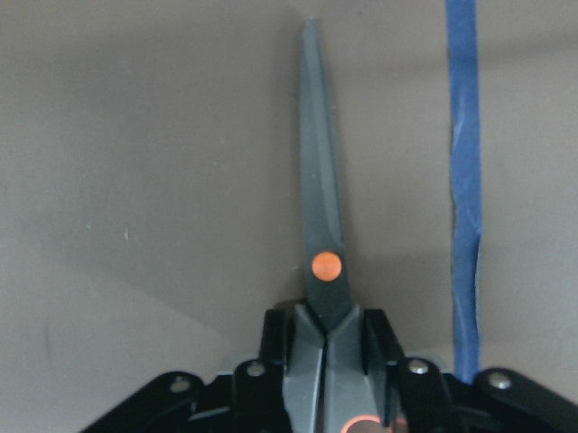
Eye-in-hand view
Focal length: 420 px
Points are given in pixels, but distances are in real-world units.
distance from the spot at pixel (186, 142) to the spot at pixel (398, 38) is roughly 8.2 centimetres
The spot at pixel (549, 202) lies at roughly 15.4 centimetres from the camera.
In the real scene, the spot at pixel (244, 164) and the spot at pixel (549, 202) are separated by 11.3 centimetres, point to point.
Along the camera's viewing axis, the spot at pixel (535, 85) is 14.8 centimetres out.
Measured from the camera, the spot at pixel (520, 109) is 14.9 centimetres away.
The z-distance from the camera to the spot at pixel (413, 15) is 14.4 centimetres.
